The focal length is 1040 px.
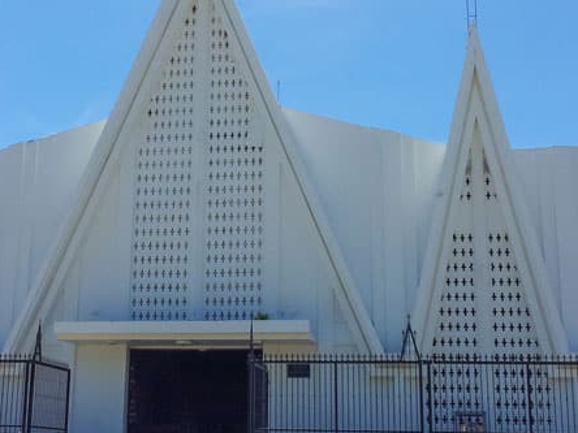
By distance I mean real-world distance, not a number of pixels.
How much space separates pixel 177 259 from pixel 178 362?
8.31ft

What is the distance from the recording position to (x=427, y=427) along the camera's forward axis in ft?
72.4

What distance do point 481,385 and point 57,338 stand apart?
9.27 metres

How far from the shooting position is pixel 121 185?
2430 centimetres

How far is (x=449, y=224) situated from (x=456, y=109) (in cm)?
263

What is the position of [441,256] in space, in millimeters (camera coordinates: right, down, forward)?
(3328, 876, 22766)

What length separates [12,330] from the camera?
77.2 ft

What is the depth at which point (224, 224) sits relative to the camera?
77.4 ft

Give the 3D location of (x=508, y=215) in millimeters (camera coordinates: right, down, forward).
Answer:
(4777, -32, 22812)

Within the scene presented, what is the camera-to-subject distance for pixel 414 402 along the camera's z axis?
2219 cm

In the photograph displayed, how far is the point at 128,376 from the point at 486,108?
10057 mm

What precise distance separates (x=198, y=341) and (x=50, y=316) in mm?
3623

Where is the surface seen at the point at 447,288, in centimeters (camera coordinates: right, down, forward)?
(345, 156, 2286)

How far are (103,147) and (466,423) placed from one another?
10242 millimetres

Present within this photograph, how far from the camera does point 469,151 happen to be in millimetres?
23466

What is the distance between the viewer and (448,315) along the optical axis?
22746 mm

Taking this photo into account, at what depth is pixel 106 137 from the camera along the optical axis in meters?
24.2

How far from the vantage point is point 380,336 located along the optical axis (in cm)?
2288
